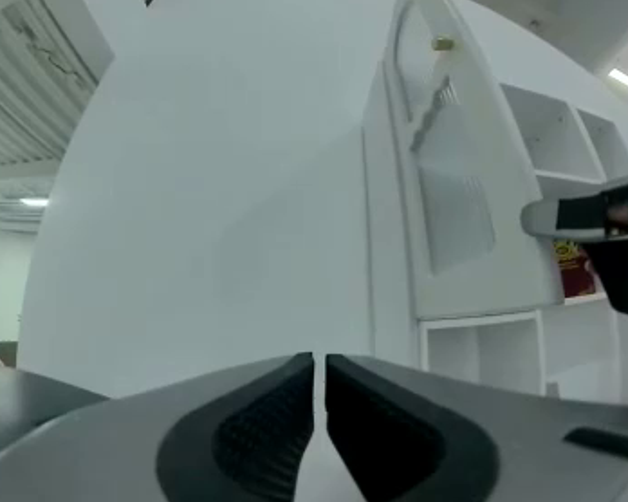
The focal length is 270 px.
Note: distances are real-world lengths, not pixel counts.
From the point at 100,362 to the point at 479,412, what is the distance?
92.2 centimetres

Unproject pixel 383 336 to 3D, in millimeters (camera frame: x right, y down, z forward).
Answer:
(165, 208, 636)

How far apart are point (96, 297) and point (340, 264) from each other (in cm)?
73.1

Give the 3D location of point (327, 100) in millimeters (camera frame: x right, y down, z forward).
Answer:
(49, -554, 907)

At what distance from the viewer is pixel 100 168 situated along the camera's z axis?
0.806m

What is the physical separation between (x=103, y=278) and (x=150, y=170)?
1.241ft

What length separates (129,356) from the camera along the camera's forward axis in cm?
66.0

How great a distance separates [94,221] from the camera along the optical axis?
0.754 m

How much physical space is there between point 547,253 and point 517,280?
38 mm

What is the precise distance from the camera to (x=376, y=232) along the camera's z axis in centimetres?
72.5

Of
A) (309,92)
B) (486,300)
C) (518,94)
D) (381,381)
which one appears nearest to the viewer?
(381,381)

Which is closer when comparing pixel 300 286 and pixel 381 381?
pixel 381 381

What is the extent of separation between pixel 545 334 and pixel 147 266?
124.4cm

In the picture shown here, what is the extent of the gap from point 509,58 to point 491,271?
5.229ft

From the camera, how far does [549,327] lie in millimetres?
716

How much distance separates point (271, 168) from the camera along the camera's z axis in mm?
821

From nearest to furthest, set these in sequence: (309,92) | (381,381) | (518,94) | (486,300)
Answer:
(381,381), (486,300), (518,94), (309,92)

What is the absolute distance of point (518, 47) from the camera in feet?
3.624

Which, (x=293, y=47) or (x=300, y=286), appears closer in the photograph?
(x=300, y=286)

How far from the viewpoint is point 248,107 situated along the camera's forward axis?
34.82 inches

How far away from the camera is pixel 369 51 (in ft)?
3.273

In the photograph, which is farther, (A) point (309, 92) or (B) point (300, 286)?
(A) point (309, 92)

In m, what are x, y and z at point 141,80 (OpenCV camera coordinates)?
(-0.752, -0.716, 0.922)
